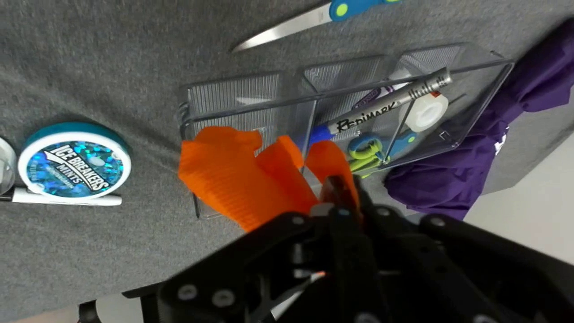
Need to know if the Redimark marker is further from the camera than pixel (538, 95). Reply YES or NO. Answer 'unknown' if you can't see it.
NO
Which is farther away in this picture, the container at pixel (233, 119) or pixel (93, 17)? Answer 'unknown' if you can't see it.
The container at pixel (233, 119)
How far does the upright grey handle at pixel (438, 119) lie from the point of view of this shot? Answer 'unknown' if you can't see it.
unknown
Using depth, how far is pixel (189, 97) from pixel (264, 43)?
7.8 centimeters
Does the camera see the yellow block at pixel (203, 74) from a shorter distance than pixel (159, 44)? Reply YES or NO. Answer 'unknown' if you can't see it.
unknown
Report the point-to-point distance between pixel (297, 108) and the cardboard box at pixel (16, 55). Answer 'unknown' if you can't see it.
unknown
